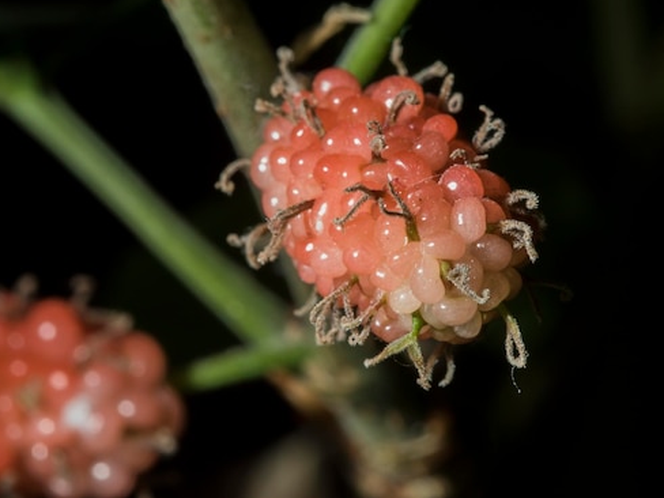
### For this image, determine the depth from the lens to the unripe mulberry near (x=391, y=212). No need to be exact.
7 cm

